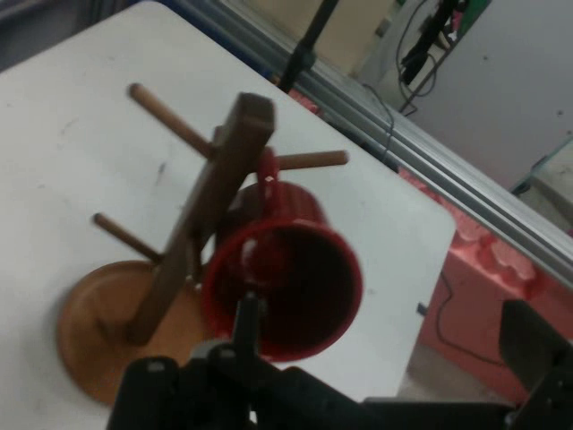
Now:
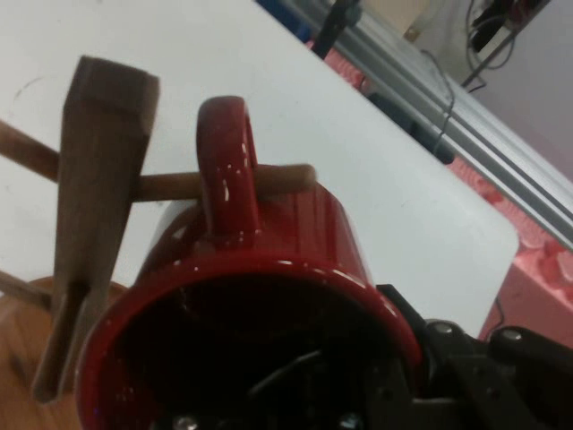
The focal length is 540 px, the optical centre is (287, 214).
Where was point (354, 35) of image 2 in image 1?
[309, 76]
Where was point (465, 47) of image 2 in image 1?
[397, 80]
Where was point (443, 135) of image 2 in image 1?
[388, 151]
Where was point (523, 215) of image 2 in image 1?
[460, 213]
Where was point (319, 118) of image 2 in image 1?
[292, 140]
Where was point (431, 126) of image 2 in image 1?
[377, 144]
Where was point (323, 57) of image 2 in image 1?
[286, 94]
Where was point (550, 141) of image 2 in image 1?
[474, 152]
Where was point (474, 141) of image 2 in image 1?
[413, 154]
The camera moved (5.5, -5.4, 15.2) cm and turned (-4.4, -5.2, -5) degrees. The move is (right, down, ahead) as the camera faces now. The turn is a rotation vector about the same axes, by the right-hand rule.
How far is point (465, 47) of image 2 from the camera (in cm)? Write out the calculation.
In image 1: (397, 80)
Lens distortion: small
Without the rotation = (397, 80) rotated by (4.4, 5.2, 5) degrees = (466, 44)
Parallax in y = 44 - 47 = -3 px, too small to triangulate
Depth by eye ≈ 98.2 cm
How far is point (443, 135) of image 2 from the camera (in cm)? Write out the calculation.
In image 1: (388, 151)
Lens distortion: small
Without the rotation = (388, 151) rotated by (4.4, 5.2, 5) degrees = (448, 118)
Parallax in y = 118 - 135 = -17 px
Pixels from centre = 118 - 214 = -96 px
Depth = (focal length * move down - pixels from centre * move ahead) / parallax = (540 * (-5.4) - (-96) * 15.2) / (-17) = (-2916 - (-1459.2)) / (-17) = -1456.8 / (-17) = 85.7 cm
